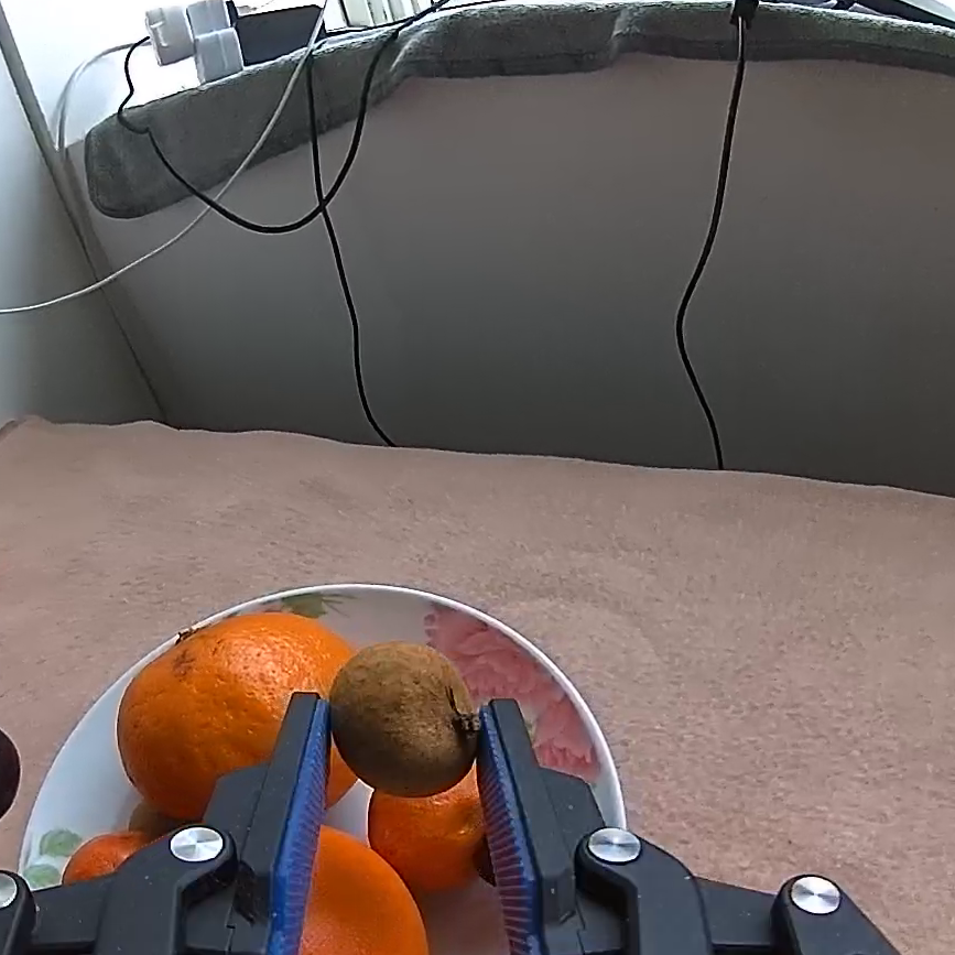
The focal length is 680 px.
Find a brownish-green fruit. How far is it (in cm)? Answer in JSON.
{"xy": [405, 726], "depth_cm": 11.4}
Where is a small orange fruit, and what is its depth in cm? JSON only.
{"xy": [198, 716], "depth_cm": 15.4}
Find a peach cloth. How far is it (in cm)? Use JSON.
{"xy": [951, 662], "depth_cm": 17.5}
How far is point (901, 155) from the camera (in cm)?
22.7
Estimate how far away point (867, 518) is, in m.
0.228
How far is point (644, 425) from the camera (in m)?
0.408
